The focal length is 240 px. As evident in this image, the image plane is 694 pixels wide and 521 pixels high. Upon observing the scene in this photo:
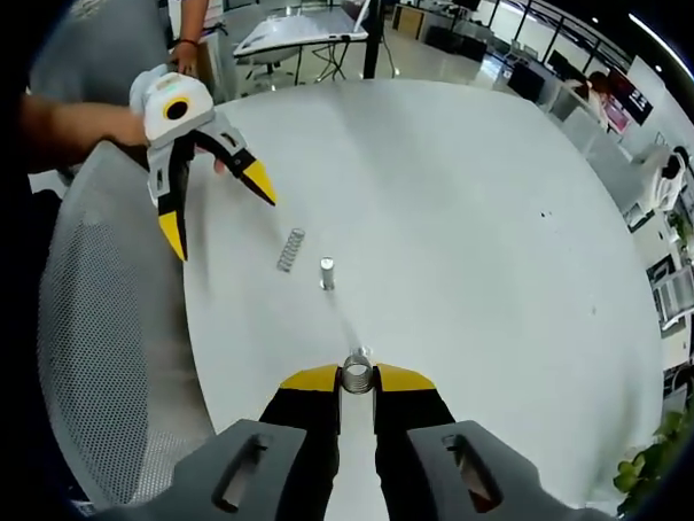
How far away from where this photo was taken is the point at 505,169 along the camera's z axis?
395 mm

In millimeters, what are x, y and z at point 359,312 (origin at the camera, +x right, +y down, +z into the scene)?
(14, 56, 257)

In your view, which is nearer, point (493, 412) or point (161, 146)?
point (161, 146)

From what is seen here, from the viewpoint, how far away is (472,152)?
1.322 ft

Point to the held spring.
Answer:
(357, 374)

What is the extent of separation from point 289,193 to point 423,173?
209mm

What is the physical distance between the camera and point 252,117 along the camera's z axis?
15.98 inches

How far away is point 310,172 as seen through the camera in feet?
1.115

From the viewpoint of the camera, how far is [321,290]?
0.265m

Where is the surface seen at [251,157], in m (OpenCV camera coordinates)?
(-0.096, -0.103, 0.217)

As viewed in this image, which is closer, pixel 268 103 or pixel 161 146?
pixel 161 146

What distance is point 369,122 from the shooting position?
1.348 ft

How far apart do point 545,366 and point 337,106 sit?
59.2 cm

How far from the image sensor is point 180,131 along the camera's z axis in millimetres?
177

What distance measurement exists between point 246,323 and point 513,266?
1.186 feet

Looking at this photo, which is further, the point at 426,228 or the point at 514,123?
the point at 514,123

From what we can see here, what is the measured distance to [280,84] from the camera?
1.736 m

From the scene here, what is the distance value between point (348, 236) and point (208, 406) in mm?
261
